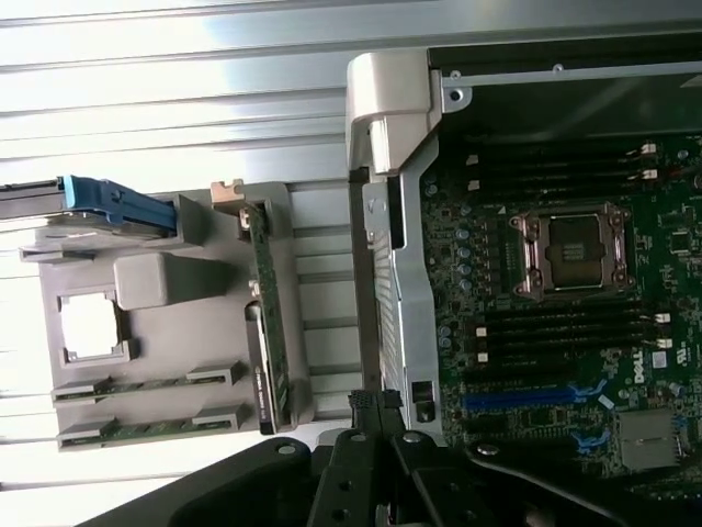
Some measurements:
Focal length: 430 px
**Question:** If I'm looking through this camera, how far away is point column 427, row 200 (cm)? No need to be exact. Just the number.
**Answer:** 35

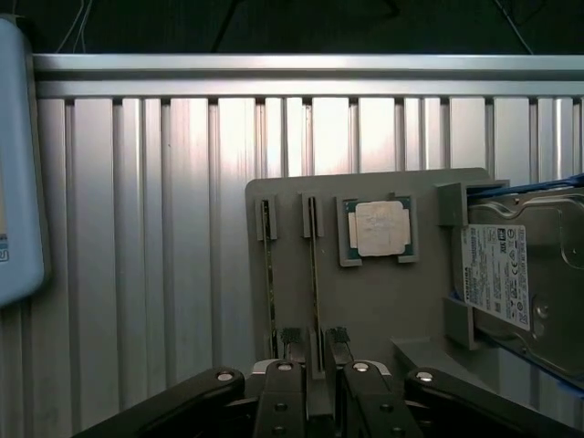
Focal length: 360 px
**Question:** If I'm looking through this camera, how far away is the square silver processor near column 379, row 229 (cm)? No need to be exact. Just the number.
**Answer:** 29

